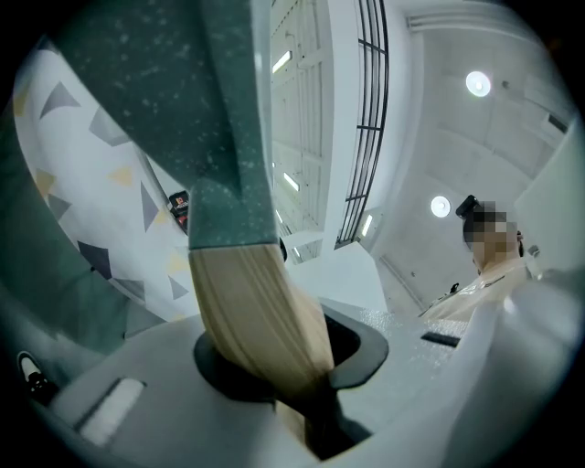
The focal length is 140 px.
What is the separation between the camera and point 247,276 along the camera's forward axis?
0.179 ft

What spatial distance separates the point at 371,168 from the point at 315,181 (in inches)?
49.68

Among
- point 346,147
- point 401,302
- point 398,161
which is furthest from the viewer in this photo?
point 401,302

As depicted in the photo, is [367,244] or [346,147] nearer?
[346,147]

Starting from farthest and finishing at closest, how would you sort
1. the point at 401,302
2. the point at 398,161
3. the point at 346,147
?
the point at 401,302
the point at 398,161
the point at 346,147

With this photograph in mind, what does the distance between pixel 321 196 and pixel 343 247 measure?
1.717 meters

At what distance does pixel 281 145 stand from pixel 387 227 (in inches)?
173.85

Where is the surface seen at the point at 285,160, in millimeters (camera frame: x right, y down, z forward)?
(-228, -2341, 4142)

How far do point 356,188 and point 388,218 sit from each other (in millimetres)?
1918

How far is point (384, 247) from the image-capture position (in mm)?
4698

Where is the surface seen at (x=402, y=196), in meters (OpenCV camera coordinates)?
(3.204, -1.047, 3.330)

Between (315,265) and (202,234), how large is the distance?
3.470m

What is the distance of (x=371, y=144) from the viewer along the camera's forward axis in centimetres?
221.9

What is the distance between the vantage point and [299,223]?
4.470 m

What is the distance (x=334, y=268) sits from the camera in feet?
10.792

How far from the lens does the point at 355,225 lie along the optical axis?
3640 mm

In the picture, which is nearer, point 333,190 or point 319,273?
point 333,190

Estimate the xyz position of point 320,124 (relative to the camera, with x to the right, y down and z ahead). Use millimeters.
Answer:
(535, -2095, 2239)

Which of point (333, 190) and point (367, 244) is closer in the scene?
point (333, 190)

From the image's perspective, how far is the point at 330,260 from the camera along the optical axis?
3.448m

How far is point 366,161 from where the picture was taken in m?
2.438

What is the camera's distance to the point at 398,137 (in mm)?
2290

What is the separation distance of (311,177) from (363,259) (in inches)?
98.89
